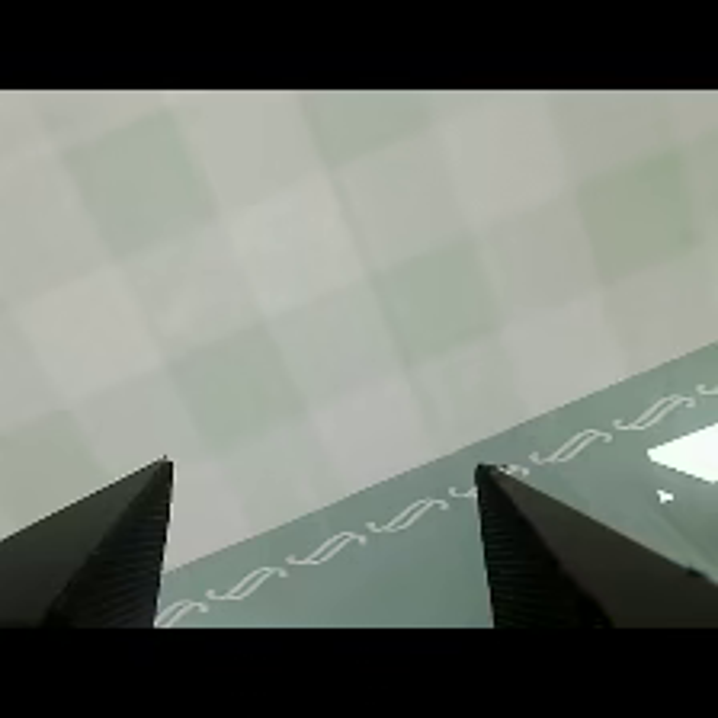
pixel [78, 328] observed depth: 10.5 inches
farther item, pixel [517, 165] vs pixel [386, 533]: Pixel [386, 533]
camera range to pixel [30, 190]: 9.9 inches
